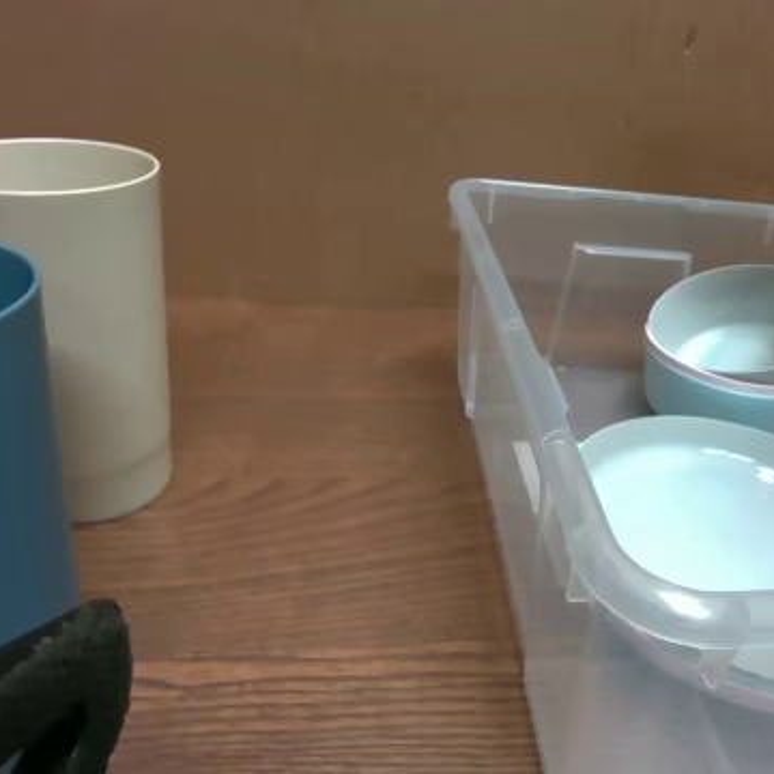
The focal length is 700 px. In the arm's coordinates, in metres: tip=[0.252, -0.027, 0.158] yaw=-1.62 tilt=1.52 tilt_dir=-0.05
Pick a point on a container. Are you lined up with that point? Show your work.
Container: at (734, 626)
Spot straight below the gripper: below the image
Offset right in the image ≈ 0.063 m
Offset up in the image ≈ 0.044 m
Image right, in the arm's axes = (cos(yaw), sin(yaw)) = (cos(-1.62), sin(-1.62)) = (-0.049, -0.999)
Image up, in the arm's axes = (-sin(yaw), cos(yaw)) = (0.999, -0.049)
Move = offset right × image right + offset up × image up = 0.063 × (-0.049, -0.999) + 0.044 × (0.999, -0.049) = (0.041, -0.065) m
Goal = tip + move = (0.252, -0.027) + (0.041, -0.065) = (0.293, -0.092) m
Length of the move = √(0.041² + (-0.065)²) = 0.077 m
Lined up (within 0.02 m)? 0.077 ≥ 0.02, so no
